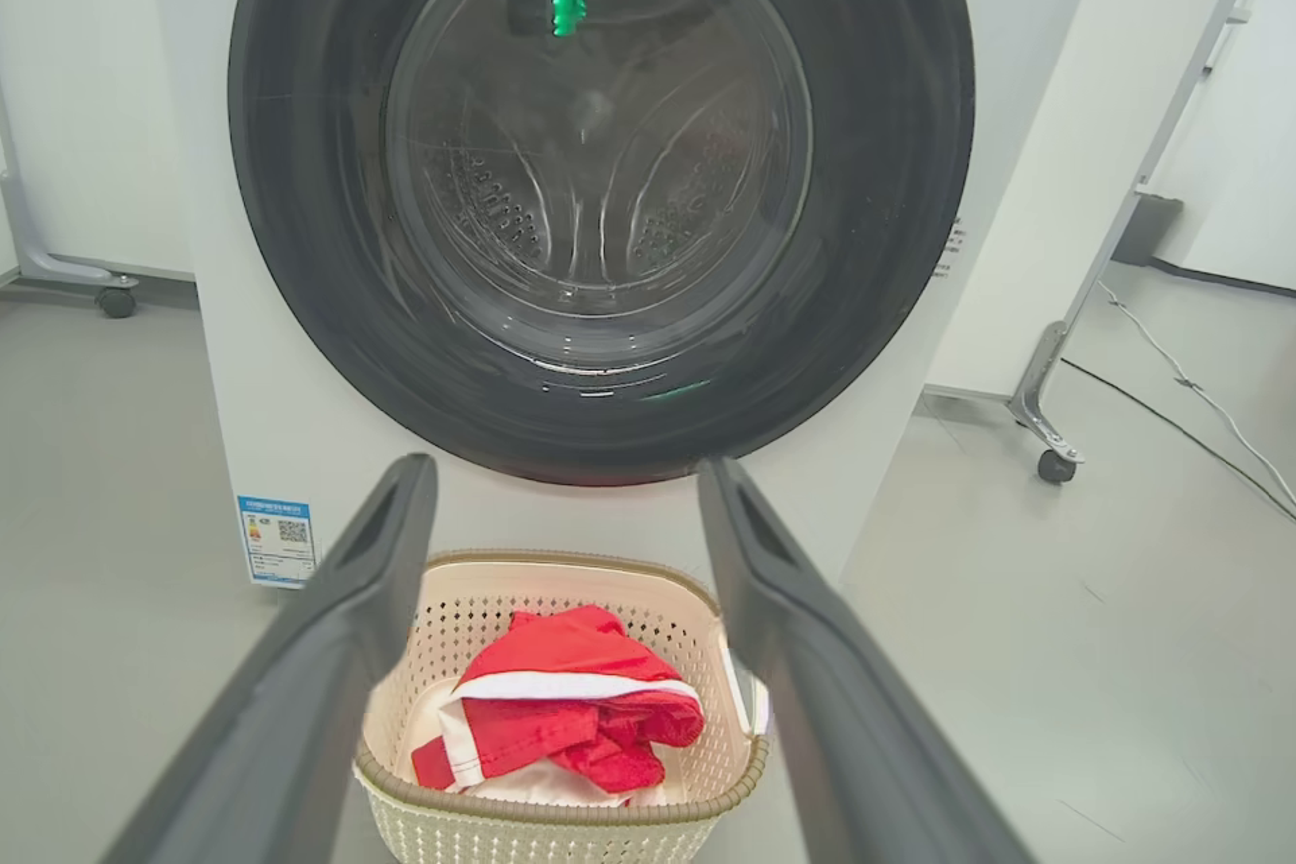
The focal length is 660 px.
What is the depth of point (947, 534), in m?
0.901
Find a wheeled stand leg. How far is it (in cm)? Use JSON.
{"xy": [1060, 457], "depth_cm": 104.9}
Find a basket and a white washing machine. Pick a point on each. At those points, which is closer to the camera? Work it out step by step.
Basket: at (445, 828), depth ≈ 37.3 cm
White washing machine: at (600, 131), depth ≈ 48.1 cm
Depths: 37.3 < 48.1
Closer to the camera: basket
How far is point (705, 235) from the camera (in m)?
0.504
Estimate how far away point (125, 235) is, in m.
1.038
